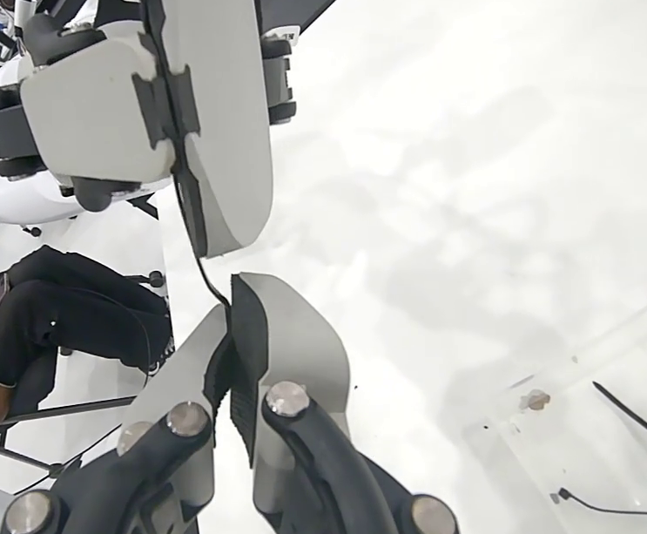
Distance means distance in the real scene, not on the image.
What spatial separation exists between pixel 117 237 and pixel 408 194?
1.609 m

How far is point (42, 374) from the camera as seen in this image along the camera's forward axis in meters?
0.845

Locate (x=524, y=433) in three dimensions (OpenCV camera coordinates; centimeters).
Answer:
(9.7, 8.2, 21.9)

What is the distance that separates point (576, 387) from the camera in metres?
0.216

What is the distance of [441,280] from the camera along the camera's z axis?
0.271 metres

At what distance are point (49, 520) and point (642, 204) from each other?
0.274 m

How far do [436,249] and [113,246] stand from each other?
5.323 feet

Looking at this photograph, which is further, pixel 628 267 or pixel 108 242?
pixel 108 242

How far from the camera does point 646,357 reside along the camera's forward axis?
0.206 metres

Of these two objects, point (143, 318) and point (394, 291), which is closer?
point (394, 291)

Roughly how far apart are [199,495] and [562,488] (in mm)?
190

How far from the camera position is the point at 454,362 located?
249mm

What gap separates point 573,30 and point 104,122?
1.029 ft

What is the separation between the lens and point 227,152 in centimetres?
8.3

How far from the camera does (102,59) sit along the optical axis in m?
0.070

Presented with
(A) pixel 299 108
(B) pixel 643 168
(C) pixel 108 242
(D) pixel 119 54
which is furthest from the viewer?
(C) pixel 108 242

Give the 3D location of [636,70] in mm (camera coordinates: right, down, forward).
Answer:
(174, -109, 254)

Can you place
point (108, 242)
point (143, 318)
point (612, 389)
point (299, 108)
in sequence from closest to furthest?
point (612, 389) < point (299, 108) < point (143, 318) < point (108, 242)

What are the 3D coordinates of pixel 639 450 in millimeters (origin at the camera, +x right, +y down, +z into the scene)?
(135, 79, 194)

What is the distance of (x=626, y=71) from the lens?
0.844 feet

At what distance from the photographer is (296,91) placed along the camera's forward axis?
41.5 centimetres

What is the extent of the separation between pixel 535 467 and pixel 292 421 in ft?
0.601

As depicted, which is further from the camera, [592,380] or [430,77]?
[430,77]
